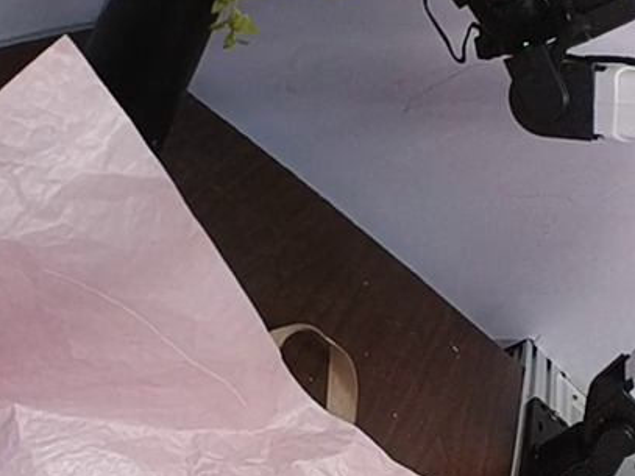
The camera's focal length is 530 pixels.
1. Okay, pixel 403,81 versus pixel 138,214: which one's closer to the camera?
pixel 138,214
2. does pixel 100,156 sit closer to the lens than pixel 554,337 does
(yes/no)
yes
3. Straight-line distance, pixel 403,81 to pixel 436,309? Measure in centimeters. Digits only.
26.3
4. In this picture, how far from the camera is pixel 422,99? Measure in centimeters. Digits only.
58.3
5. What is the depth value of pixel 436,309? Measure in centimeters. Digits only.
57.8
6. Depth of pixel 186,153 from the viewer? Measure in centimeters. Digits only.
53.1
